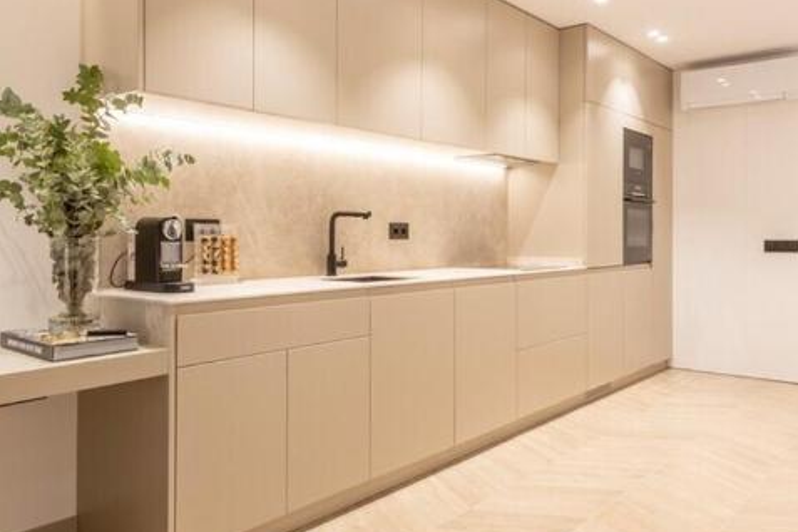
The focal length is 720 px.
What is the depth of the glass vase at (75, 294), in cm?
236.1
